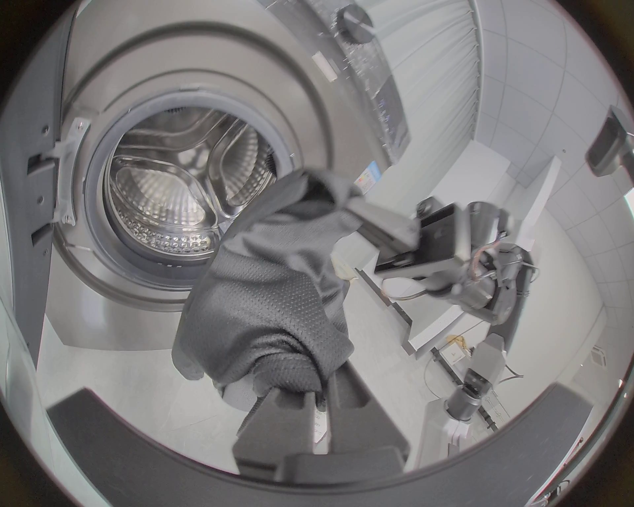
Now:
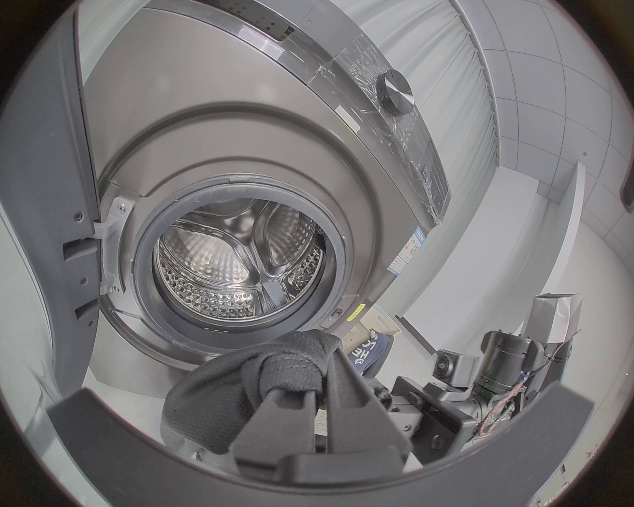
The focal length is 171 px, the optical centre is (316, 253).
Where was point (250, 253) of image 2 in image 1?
[206, 191]
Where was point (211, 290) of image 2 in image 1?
[166, 233]
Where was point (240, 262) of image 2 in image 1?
[195, 202]
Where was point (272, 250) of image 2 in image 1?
[228, 190]
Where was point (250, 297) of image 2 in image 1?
[206, 239]
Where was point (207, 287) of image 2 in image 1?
[162, 230]
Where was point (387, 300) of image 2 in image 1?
[347, 251]
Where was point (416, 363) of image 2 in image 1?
[373, 312]
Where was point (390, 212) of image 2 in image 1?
[343, 138]
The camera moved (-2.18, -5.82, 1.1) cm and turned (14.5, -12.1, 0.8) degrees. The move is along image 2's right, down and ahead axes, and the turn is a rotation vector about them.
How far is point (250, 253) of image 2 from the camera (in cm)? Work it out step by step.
Match in image 1: (206, 191)
Lens distortion: too large to triangulate
Depth by eye ≈ 53.0 cm
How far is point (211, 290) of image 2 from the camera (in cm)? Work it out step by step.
Match in image 1: (166, 233)
Lens distortion: too large to triangulate
Depth by eye ≈ 49.2 cm
